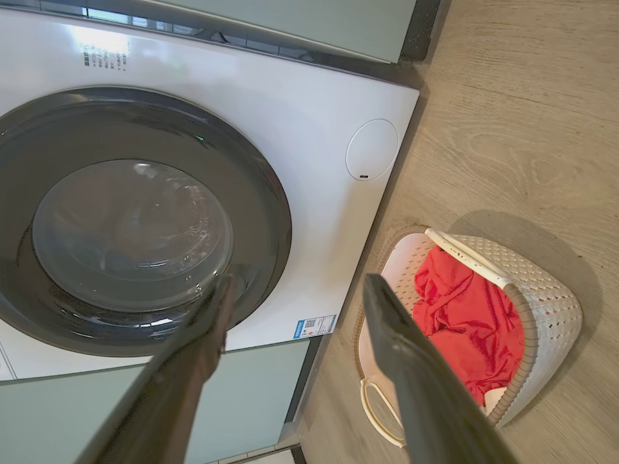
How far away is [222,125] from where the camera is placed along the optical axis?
16.78 inches

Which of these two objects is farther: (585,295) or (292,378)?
(292,378)

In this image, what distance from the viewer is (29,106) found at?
34.0 cm

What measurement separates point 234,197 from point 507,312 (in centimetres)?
41.3

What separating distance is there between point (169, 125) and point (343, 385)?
30.58 inches

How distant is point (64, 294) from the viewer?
49.4 centimetres

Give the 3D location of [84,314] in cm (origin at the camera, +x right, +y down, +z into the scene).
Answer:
(-38.8, 14.2, 52.1)

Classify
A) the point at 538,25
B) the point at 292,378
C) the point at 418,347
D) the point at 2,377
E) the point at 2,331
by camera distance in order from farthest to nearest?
the point at 292,378, the point at 2,377, the point at 2,331, the point at 538,25, the point at 418,347

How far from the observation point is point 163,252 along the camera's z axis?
55.3cm

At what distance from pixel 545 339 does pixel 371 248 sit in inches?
18.10

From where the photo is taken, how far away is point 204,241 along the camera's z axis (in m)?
0.569

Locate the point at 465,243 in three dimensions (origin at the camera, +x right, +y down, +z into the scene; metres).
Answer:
(0.181, 0.014, 0.377)

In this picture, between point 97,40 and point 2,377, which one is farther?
point 2,377

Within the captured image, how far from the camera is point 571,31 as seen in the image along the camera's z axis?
0.387m

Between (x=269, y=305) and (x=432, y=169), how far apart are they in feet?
1.424

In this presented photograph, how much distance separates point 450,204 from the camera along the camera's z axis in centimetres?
55.5

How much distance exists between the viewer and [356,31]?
48.6cm

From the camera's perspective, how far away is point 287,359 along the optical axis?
33.73 inches

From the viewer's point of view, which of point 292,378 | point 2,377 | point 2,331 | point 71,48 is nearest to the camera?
point 71,48

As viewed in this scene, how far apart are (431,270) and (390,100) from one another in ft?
0.977

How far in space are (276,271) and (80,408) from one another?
0.533m

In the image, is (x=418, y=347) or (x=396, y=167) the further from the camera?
(x=396, y=167)

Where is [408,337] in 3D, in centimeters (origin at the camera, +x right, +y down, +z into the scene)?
(2.5, 2.7, 8.2)
